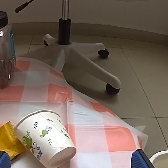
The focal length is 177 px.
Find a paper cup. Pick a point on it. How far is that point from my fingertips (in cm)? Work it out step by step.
Where the fingertips would meet: at (70, 153), depth: about 13.1 cm
Paper cup: at (47, 139), depth: about 24.5 cm
Forward = object depth - fingertip depth = 24.5 - 13.1 = 11.4 cm
Right of the fingertips: about -3.2 cm
Down from the fingertips: about 1.1 cm
Straight-line distance = sqrt(forward^2 + right^2 + down^2) = sqrt(11.4^2 + (-3.2)^2 + 1.1^2) = 11.9 cm
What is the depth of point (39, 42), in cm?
108.7
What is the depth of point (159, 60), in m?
1.060
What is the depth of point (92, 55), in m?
1.005
